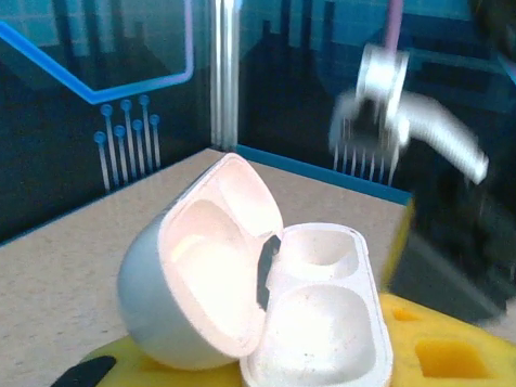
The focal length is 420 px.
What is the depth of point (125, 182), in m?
0.711
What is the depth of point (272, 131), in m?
0.861
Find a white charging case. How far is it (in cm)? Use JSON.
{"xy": [222, 286], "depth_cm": 5.9}
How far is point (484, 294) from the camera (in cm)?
19.5
